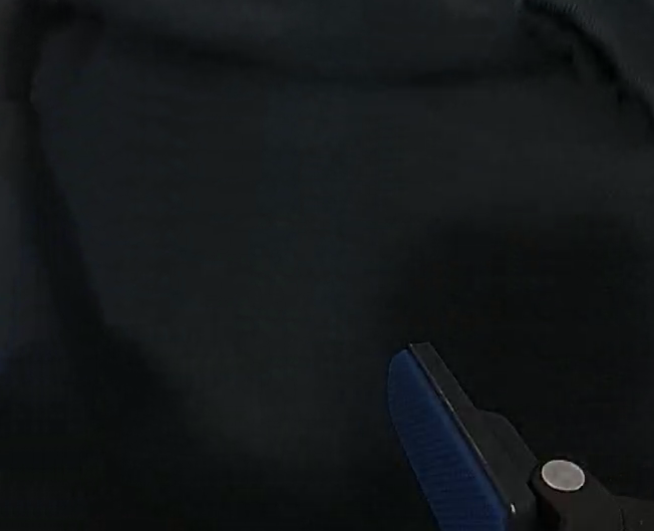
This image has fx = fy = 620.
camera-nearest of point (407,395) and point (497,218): Point (407,395)
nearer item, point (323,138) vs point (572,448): Point (572,448)
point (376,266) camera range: 17 centimeters
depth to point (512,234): 18 centimeters
